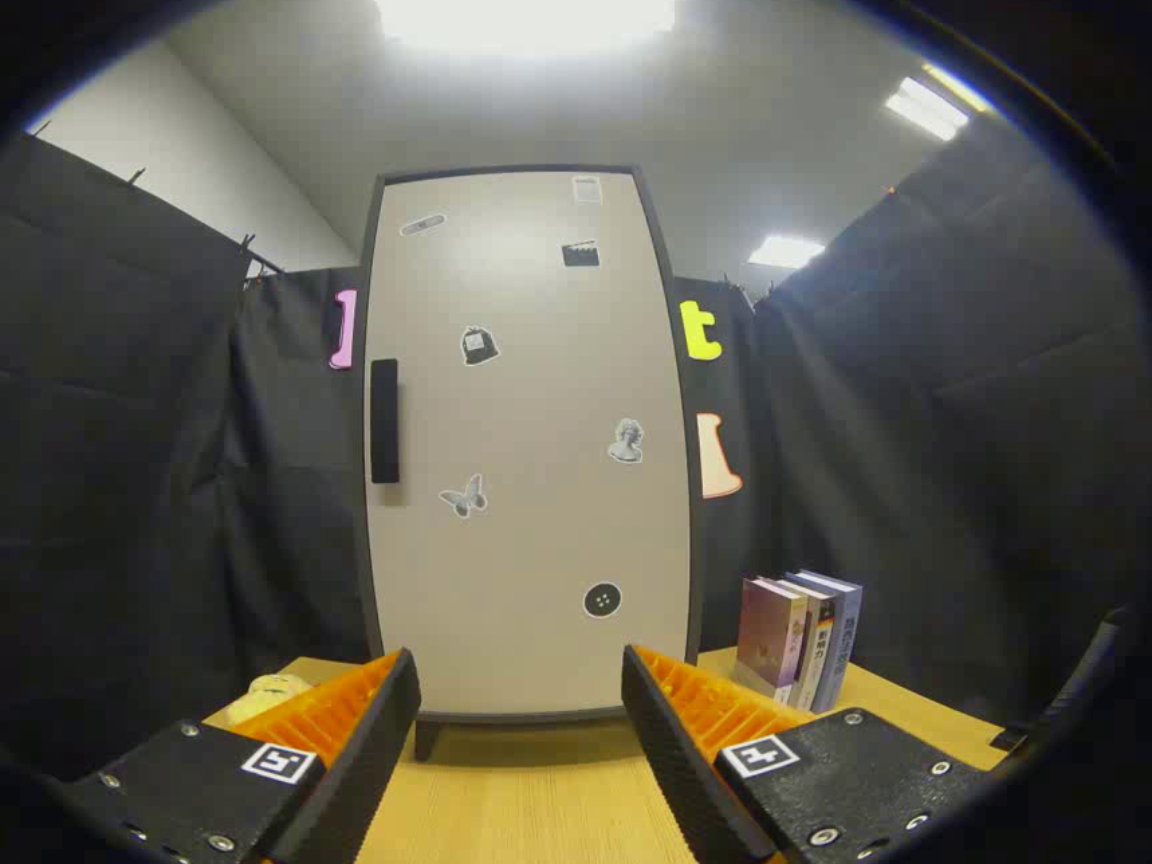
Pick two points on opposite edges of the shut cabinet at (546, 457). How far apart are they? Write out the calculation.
True size ~ 36.0 cm
Edge pixels: (355, 471), (699, 446)
Size in the image = sqrt((699 - 355)**2 + (471 - 446)**2) = 345 px
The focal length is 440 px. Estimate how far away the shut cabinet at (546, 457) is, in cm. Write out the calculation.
Depth = focal length * true size / size in the image = 440 * 36.0 / 345 = 45.9 cm
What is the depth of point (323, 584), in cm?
101.2
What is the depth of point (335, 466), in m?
1.122
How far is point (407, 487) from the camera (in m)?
0.433
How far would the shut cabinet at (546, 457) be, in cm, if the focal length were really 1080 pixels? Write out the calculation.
Depth = focal length * true size / size in the image = 1080 * 36.0 / 345 = 112.7 cm
